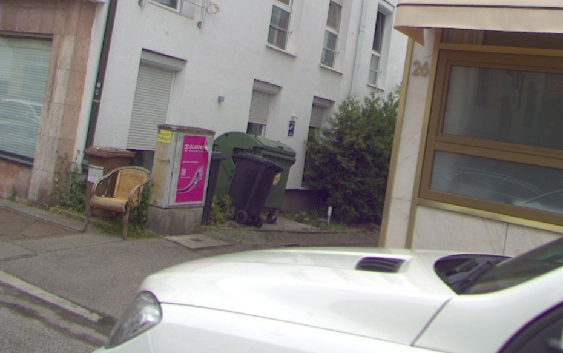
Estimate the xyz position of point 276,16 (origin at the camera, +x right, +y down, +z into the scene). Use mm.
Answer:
(-89, -3175, 12187)

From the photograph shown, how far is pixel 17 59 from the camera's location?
9.01 meters

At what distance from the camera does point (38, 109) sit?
869cm

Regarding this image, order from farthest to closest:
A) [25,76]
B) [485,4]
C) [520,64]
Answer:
[25,76]
[520,64]
[485,4]

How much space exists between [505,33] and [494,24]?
4.3 inches

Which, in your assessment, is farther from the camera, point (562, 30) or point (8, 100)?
point (8, 100)

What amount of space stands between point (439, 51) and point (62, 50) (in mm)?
5366

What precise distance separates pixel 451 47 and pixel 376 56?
1129 cm

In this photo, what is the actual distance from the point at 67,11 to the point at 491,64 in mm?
5850

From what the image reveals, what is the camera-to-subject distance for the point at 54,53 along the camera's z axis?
8296 mm

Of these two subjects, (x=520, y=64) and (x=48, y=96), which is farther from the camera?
(x=48, y=96)

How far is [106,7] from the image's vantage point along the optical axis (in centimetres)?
822

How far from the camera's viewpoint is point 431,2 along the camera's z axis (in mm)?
4377

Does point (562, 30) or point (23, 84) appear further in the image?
point (23, 84)

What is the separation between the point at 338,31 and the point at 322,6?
1.32 m

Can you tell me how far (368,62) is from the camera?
49.5 feet

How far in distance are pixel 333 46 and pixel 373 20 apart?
4.78 feet

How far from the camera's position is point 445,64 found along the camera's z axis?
201 inches

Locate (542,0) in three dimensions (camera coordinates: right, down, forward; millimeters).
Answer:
(1799, -1164, 3954)

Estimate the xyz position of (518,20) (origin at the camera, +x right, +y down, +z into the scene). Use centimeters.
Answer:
(166, -105, 403)

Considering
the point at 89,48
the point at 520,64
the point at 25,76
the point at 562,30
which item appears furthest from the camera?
the point at 25,76

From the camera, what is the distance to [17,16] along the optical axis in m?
8.79

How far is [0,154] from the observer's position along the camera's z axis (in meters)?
8.99
